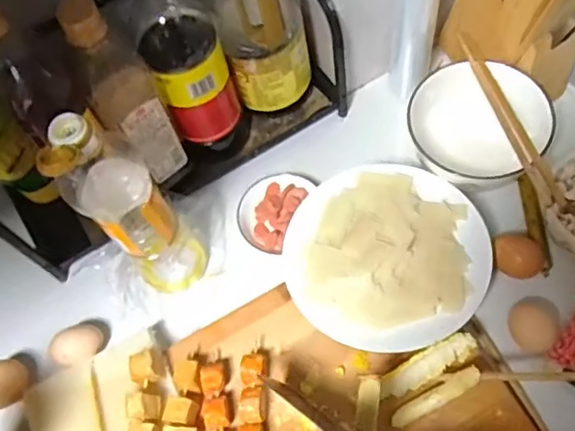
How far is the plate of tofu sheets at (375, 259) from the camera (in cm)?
60.1
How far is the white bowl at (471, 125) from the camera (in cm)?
63.6
